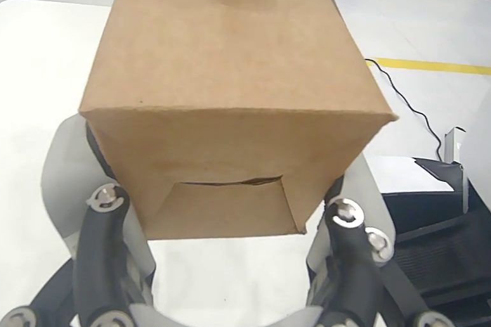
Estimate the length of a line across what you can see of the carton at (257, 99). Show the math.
True size: about 7.5 cm
Endpoints: (80, 104), (382, 96)
Size in the image = sqrt((382 - 80)^2 + (104 - 96)^2) = 302 px
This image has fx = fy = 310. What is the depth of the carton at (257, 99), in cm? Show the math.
Depth = focal length * true size / size in the image = 310 * 7.5 / 302 = 7.7 cm
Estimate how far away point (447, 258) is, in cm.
63.8
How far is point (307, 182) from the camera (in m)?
0.102
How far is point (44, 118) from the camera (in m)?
0.400
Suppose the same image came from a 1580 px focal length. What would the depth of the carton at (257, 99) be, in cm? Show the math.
Depth = focal length * true size / size in the image = 1580 * 7.5 / 302 = 39.2 cm
